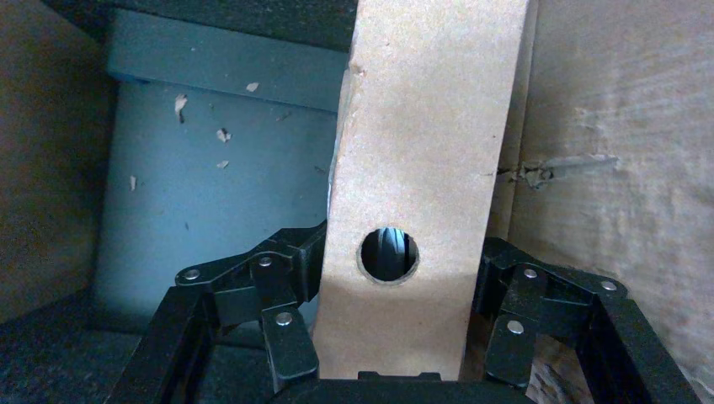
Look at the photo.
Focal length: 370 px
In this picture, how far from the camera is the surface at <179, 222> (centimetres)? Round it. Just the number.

25

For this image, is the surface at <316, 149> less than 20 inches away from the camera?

Yep

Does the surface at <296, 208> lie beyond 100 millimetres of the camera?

Yep

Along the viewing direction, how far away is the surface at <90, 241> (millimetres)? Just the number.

249

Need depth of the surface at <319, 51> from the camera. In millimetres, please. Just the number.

237

